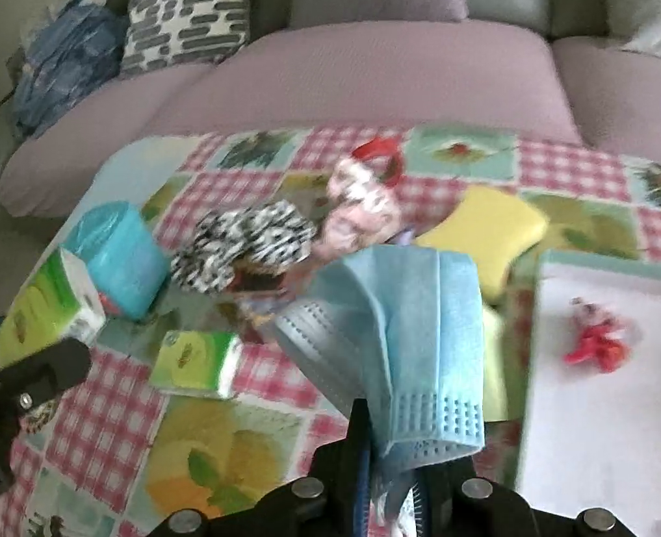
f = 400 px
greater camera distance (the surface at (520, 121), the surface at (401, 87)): surface at (401, 87)
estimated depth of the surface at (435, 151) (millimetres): 405
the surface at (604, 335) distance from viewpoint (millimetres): 214
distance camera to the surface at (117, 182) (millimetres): 525
